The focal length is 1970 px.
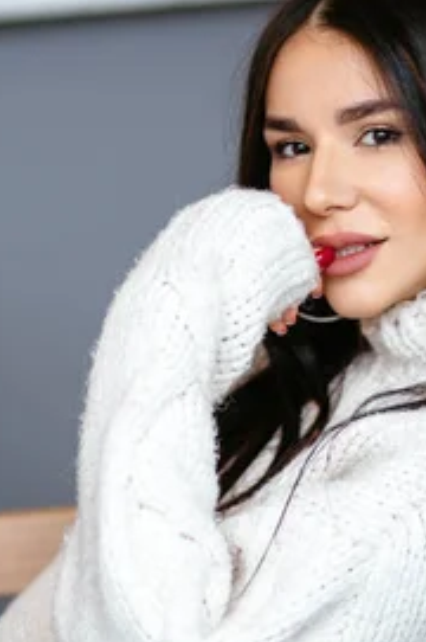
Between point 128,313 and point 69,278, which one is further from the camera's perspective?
point 69,278

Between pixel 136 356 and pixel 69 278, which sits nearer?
pixel 136 356

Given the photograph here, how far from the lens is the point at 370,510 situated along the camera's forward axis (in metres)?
1.27

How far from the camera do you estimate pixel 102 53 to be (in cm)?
289

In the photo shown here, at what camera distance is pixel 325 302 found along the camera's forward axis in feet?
5.23

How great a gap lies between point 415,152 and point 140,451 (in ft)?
1.07

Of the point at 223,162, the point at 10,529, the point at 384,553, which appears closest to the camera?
the point at 384,553

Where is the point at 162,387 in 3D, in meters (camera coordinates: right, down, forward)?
(-0.03, 0.04, 1.32)

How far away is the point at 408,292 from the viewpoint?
1.47 m

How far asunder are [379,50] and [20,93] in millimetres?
1483

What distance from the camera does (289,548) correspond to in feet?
4.18

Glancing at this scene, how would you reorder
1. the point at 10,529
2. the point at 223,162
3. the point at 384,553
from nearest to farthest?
the point at 384,553 < the point at 10,529 < the point at 223,162

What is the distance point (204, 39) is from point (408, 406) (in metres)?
1.59

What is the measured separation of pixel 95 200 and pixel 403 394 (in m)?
1.54

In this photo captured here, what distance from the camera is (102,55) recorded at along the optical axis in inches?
114

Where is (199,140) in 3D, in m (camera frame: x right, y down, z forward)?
(-0.02, -0.27, 2.93)

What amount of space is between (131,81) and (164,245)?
1535 mm

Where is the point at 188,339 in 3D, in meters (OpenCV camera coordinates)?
(-0.02, 0.01, 1.34)

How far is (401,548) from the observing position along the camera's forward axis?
1259 millimetres

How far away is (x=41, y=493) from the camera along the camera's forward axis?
9.55ft

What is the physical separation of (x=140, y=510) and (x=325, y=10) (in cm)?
45

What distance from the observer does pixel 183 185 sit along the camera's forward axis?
116 inches

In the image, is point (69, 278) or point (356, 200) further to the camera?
point (69, 278)
